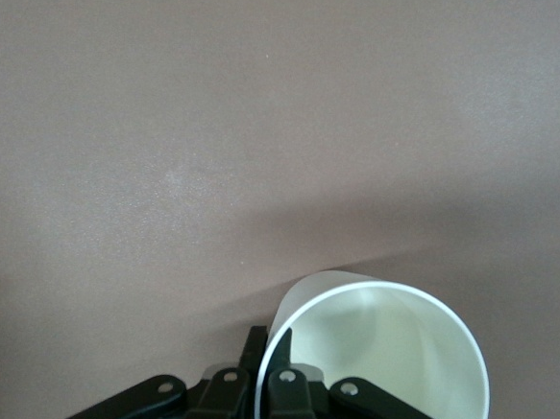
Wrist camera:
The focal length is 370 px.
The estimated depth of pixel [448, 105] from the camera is 0.195 m.
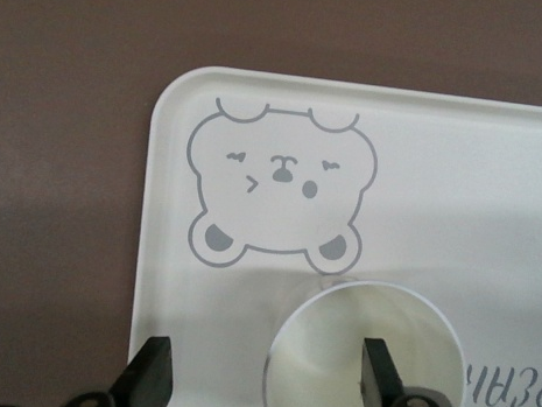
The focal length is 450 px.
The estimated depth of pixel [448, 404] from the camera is 0.131 m.
